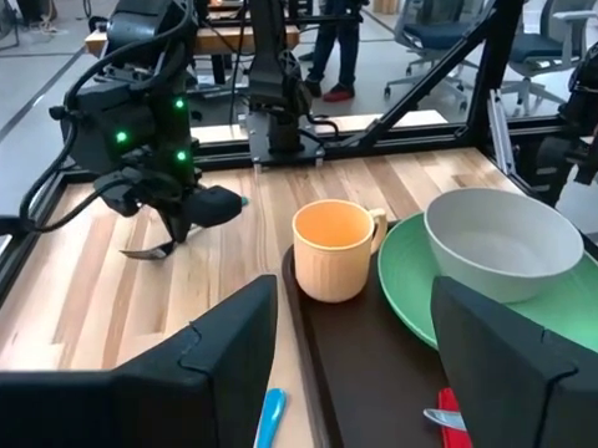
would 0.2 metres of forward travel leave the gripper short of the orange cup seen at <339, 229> Yes
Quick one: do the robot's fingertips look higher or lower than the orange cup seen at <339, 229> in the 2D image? Lower
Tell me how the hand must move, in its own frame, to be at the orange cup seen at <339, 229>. 0.006 metres right, 0.106 metres down, 0.341 metres forward
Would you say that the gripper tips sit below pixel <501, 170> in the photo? Yes
